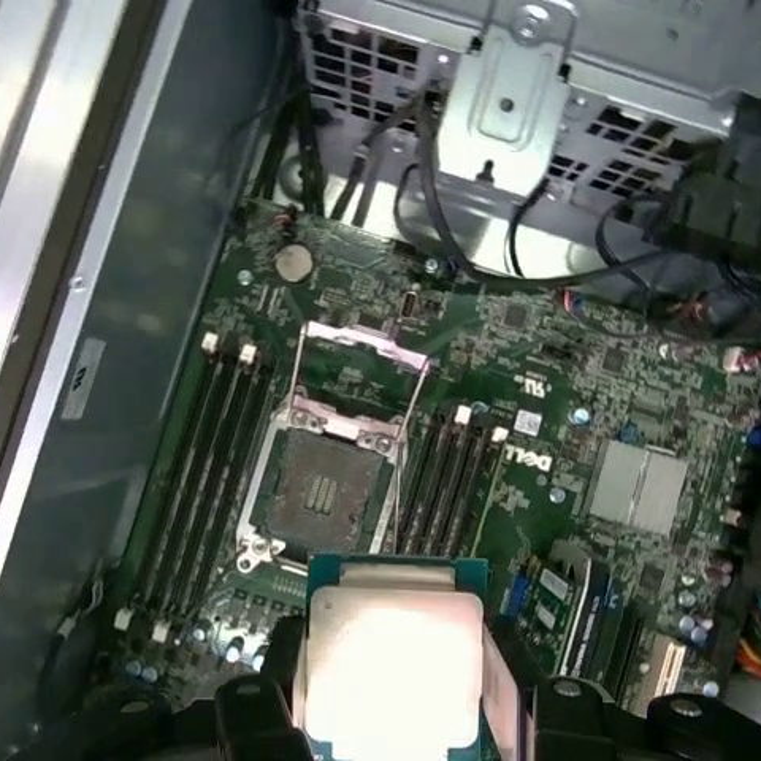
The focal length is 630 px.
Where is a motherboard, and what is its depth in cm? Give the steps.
Pixel: (373, 403)
Opposite edges: (163, 435), (714, 602)
Size in pixels = √((714 - 163)² + (602 - 435)²) = 576 px
Physical size ≈ 30.8 cm
Depth = focal length · physical size / size in pixels = 630 · 30.8 / 576 = 33.7 cm
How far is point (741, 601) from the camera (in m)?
0.317
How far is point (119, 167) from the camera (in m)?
0.191
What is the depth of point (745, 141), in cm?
26.7
